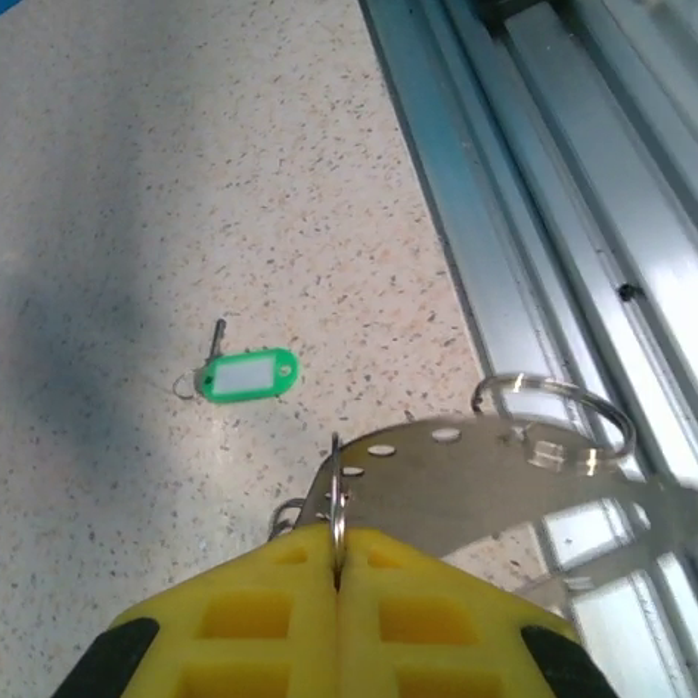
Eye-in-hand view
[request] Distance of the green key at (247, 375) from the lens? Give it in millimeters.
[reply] The depth is 260 mm.
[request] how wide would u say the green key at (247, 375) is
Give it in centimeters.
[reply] Probably around 2.3 cm.
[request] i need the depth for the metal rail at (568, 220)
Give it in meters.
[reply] It's roughly 0.228 m from the lens.
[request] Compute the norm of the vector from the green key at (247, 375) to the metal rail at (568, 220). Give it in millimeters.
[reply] I get 150 mm.
